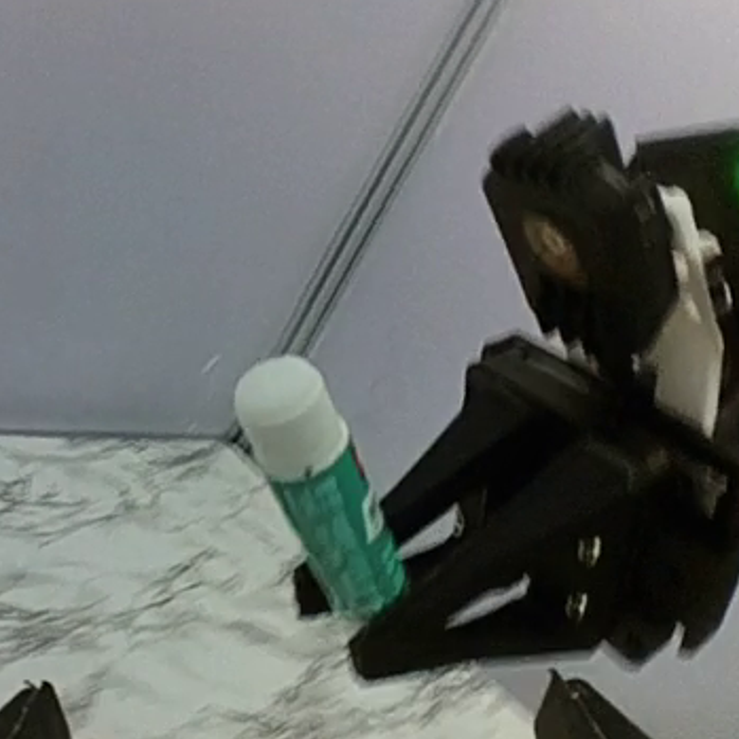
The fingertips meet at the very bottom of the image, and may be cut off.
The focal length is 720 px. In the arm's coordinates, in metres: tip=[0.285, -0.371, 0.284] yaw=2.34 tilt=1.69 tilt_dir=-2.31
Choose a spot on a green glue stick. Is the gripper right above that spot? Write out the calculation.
Green glue stick: pixel (295, 430)
Going straight down, the gripper lands: below the picture
Gap right in the picture ~ -0.012 m
Gap up in the picture ~ 0.049 m
Picture right, in the arm's axes = (cos(yaw), sin(yaw)) = (cos(2.34), sin(2.34)) = (-0.696, 0.718)
Picture up, in the arm's axes = (-sin(yaw), cos(yaw)) = (-0.718, -0.696)
Move = gap right * picture right + gap up * picture up = -0.012 * (-0.696, 0.718) + 0.049 * (-0.718, -0.696) = (-0.027, -0.043) m
New position = tip + move = (0.285, -0.371) + (-0.027, -0.043) = (0.258, -0.414) m
Length of the move = sqrt((-0.027)**2 + (-0.043)**2) = 0.051 m
Lined up (within 0.02 m)? 0.051 >= 0.02, so no
